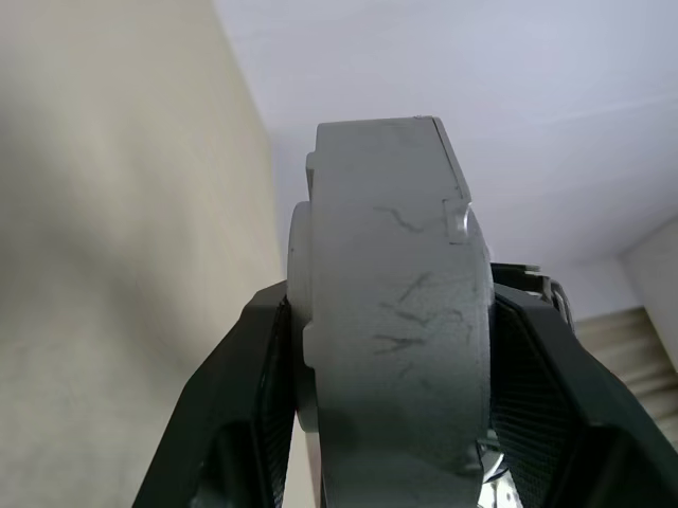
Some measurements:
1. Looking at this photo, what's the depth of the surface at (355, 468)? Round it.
roughly 7 cm
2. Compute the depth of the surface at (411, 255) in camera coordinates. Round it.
roughly 7 cm
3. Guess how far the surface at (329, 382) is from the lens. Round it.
roughly 7 cm
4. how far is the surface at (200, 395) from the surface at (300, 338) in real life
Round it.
roughly 2 cm
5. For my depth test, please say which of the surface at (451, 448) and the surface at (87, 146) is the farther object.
the surface at (87, 146)
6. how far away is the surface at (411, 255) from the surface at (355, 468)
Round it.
roughly 4 cm
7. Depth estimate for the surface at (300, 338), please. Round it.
roughly 8 cm
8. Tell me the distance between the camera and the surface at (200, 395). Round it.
roughly 6 cm
